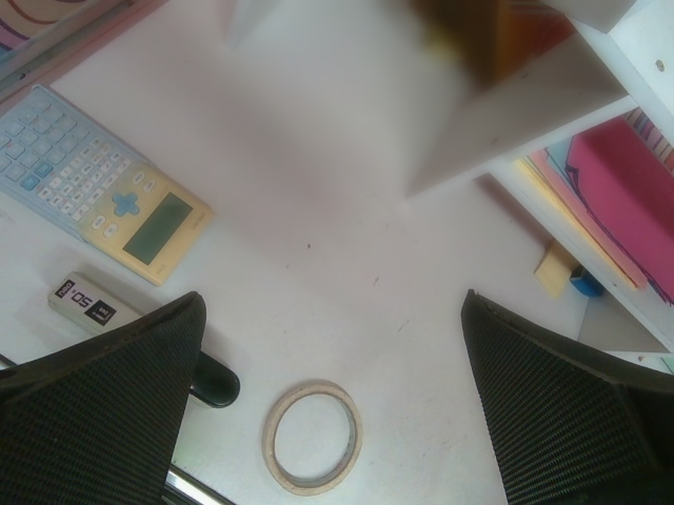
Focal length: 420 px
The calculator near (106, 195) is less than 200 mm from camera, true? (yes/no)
no

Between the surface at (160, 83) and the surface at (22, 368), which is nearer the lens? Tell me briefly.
The surface at (22, 368) is nearer the lens.

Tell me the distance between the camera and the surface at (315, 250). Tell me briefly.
Close to 405 mm.

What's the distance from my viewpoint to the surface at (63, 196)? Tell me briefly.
Maybe 303 mm.

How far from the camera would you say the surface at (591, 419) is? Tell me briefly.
I'd say 73 mm.

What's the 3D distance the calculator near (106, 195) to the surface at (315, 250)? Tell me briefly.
I'd say 184 mm.

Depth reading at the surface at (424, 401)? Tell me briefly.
It's about 430 mm away.

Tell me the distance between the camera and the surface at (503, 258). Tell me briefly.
It's about 520 mm away.

